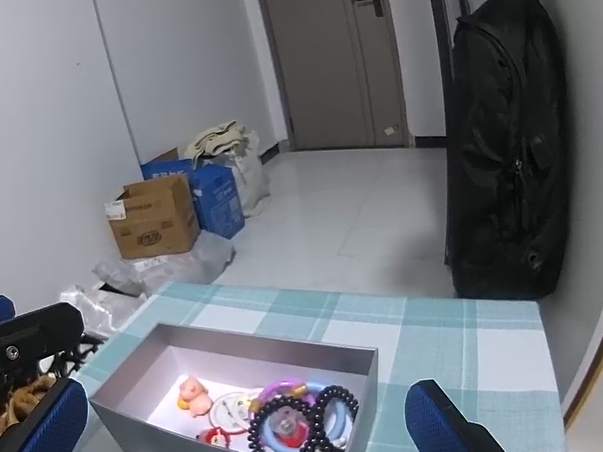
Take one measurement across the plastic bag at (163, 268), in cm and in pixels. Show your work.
Physical size ~ 45.4 cm
Edge pixels: (109, 284), (234, 249)
Size in pixels = sqrt((234 - 109)**2 + (284 - 249)**2) = 130 px
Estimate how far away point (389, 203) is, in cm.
156.0
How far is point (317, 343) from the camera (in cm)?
24.9
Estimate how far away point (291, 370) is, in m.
0.271
